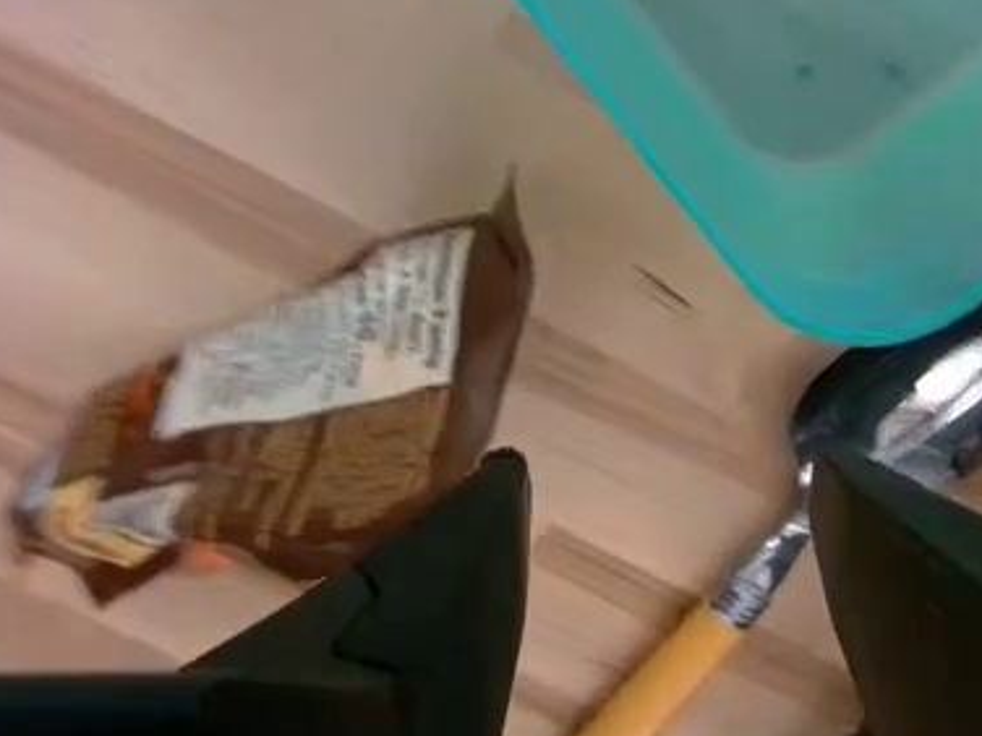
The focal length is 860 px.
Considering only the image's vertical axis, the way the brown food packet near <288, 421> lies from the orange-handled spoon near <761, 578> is up.
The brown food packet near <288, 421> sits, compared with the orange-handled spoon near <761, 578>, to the left in the photo.
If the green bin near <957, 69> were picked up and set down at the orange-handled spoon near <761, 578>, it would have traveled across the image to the left.
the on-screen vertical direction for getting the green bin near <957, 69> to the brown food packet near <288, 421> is down
